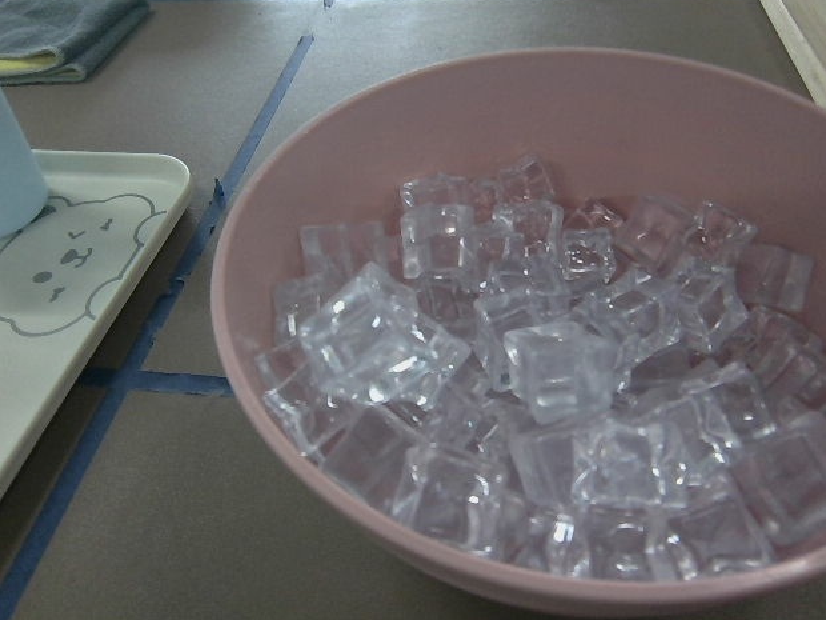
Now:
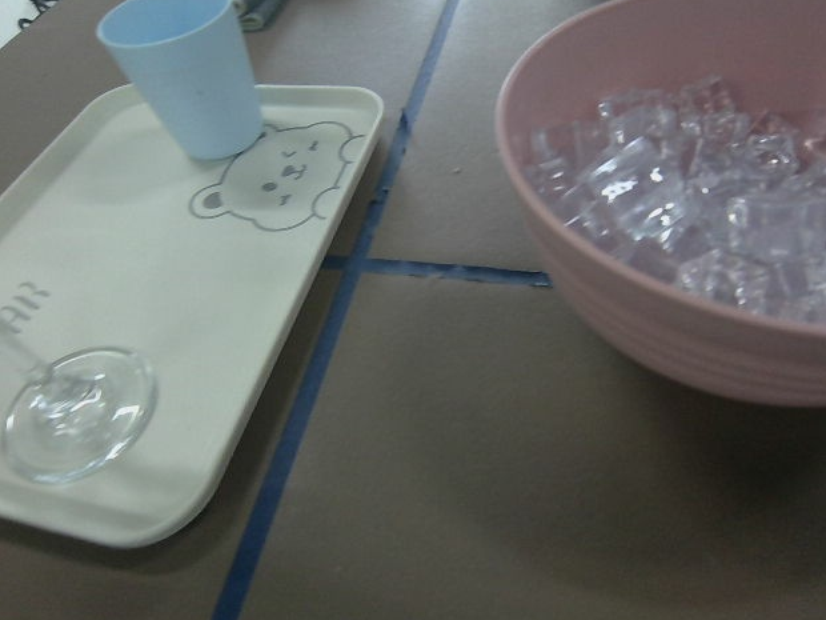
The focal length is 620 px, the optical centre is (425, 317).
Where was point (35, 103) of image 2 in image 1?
out of view
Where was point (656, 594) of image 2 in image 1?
out of view
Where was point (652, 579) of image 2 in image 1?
out of view
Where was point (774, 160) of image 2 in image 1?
[588, 263]
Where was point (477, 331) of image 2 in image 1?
[252, 471]
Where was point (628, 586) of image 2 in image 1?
out of view
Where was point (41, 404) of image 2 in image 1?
out of view
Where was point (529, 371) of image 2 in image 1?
[306, 528]
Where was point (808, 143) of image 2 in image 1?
[634, 235]
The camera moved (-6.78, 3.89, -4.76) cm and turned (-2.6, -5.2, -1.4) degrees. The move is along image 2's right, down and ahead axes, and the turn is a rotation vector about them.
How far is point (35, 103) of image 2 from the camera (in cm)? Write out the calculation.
In image 1: out of view, so can't triangulate
Estimated depth ≈ 48.0 cm
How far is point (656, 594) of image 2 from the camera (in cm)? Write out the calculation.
In image 1: out of view, so can't triangulate
Estimated depth ≈ 20.7 cm
